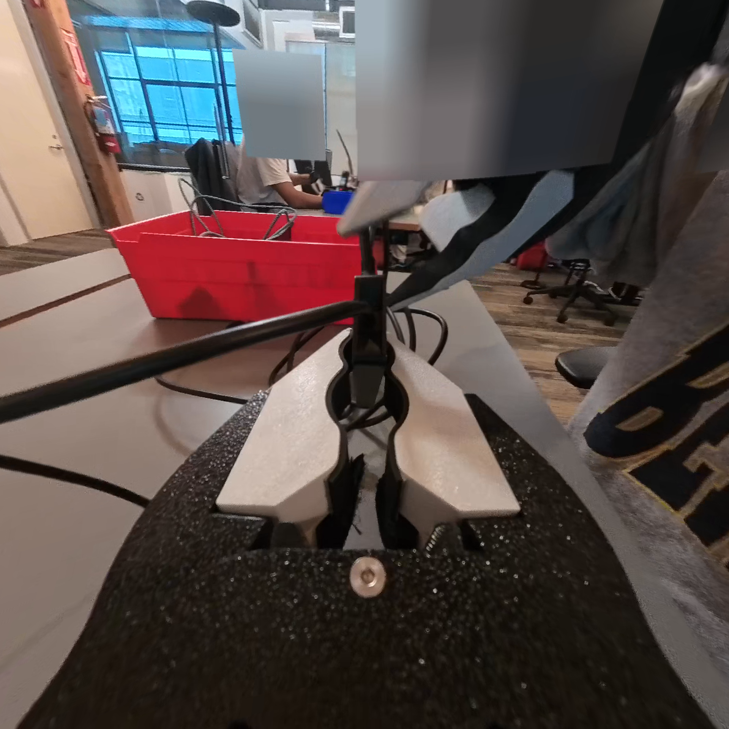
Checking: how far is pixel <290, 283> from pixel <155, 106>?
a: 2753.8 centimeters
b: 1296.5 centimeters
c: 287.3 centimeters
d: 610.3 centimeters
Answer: d: 610.3 centimeters
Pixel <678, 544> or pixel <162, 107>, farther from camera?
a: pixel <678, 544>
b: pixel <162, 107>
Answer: b: pixel <162, 107>
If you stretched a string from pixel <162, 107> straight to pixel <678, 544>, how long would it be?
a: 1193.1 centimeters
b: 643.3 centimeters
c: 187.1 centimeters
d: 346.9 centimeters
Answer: b: 643.3 centimeters
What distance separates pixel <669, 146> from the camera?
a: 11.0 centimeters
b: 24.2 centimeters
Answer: b: 24.2 centimeters
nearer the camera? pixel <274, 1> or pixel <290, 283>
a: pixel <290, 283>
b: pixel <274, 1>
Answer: a: pixel <290, 283>
